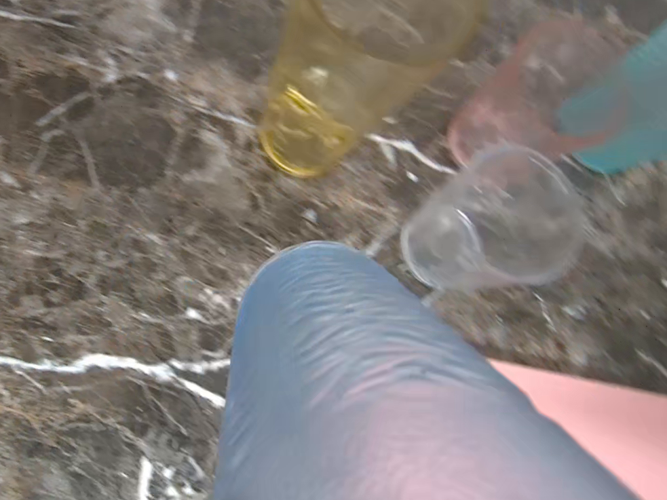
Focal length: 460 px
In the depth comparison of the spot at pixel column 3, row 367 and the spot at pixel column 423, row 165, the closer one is the spot at pixel column 3, row 367.
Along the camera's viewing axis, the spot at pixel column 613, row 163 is 0.410 m out.
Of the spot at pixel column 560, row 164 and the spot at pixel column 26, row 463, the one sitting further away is the spot at pixel column 560, row 164.
